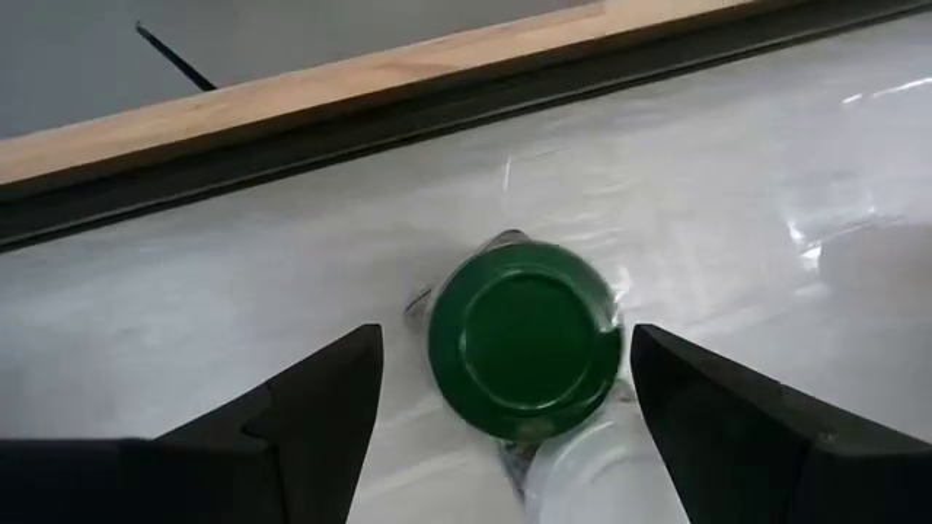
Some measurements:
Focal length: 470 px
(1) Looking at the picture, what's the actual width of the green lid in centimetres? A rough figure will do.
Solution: 4cm
